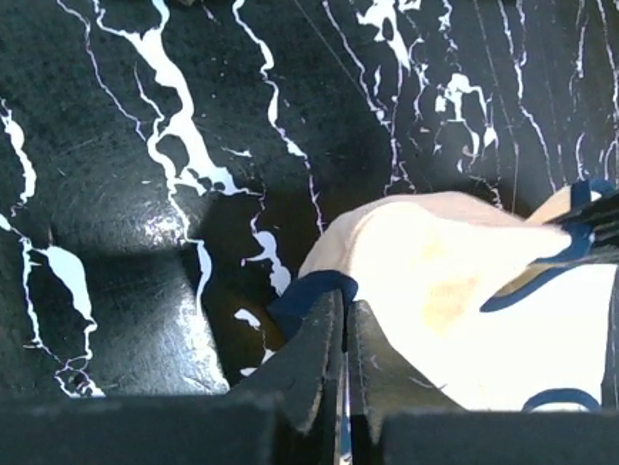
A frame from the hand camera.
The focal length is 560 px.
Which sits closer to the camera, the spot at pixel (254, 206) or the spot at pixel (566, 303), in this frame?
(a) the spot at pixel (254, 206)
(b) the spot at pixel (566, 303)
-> (a)
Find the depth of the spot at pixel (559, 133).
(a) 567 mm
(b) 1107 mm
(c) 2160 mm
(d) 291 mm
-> (d)
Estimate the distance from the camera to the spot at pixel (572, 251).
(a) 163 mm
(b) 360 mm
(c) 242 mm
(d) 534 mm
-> (a)
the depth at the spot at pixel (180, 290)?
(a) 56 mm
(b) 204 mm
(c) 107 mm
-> (b)
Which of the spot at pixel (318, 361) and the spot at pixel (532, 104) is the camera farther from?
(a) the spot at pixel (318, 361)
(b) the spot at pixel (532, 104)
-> (b)
